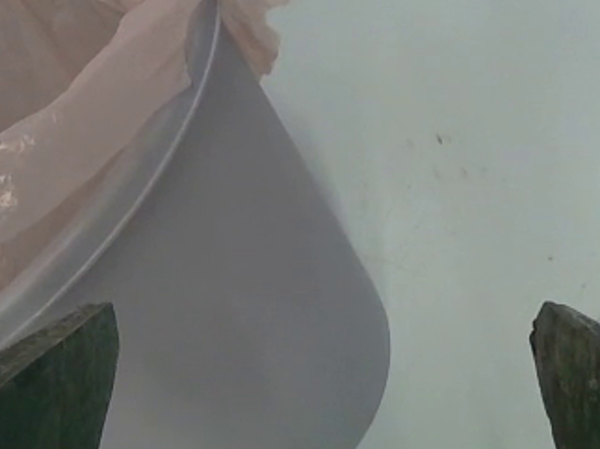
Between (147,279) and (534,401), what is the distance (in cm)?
25.2

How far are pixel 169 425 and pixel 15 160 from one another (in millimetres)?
148

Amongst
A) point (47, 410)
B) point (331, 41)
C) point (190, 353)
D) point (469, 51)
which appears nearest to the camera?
point (47, 410)

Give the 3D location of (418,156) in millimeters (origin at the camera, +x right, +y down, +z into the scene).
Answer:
(85, -48, 518)

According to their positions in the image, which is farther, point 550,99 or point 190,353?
point 550,99

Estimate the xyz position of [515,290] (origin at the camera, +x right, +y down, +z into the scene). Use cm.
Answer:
(13.0, 4.0, 43.3)

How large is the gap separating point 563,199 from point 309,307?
0.206 metres

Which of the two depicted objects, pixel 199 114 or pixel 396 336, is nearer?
pixel 199 114

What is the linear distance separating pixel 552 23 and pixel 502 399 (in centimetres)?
29.0

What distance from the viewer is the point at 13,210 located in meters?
0.183

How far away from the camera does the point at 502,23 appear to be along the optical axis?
1.813 feet

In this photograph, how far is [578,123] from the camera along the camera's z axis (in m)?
0.477

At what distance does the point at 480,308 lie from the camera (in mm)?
437

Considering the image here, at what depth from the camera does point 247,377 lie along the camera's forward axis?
0.313 metres

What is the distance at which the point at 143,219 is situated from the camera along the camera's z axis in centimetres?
21.8

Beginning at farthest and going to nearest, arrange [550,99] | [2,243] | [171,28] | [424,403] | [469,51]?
[469,51]
[550,99]
[424,403]
[171,28]
[2,243]

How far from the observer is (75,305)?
209 millimetres

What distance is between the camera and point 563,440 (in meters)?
0.132

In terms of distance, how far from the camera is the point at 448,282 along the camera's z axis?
1.495 feet

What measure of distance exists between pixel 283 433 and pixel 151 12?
0.713 feet

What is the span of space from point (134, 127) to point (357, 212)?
1.043 ft

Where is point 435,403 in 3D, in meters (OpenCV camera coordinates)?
(0.079, 0.104, 0.417)

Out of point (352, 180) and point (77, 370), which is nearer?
point (77, 370)
